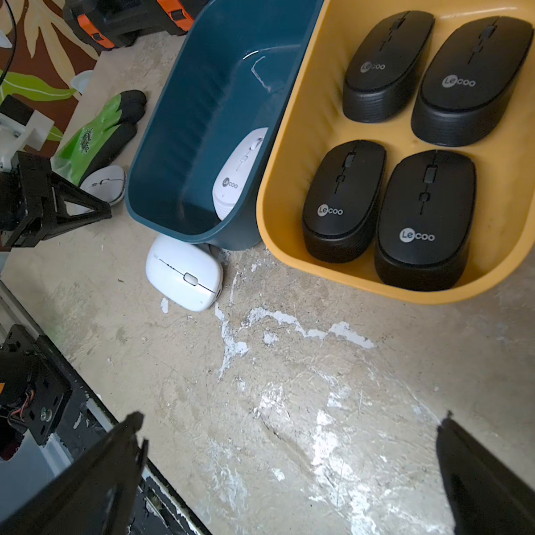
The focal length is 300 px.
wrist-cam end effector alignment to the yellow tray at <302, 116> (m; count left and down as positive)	(-0.013, -0.081)
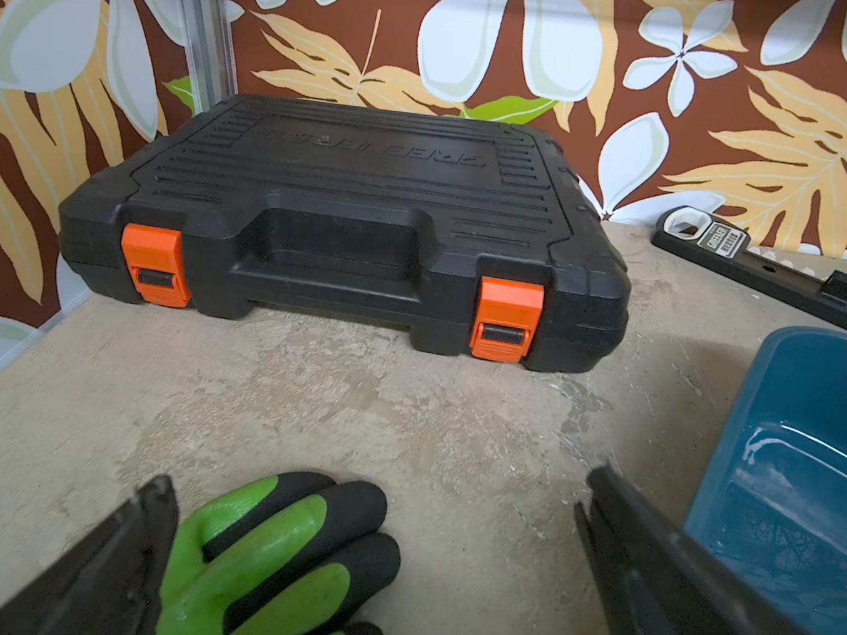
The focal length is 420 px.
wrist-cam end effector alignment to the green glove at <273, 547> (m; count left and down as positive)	(0.046, 0.084)
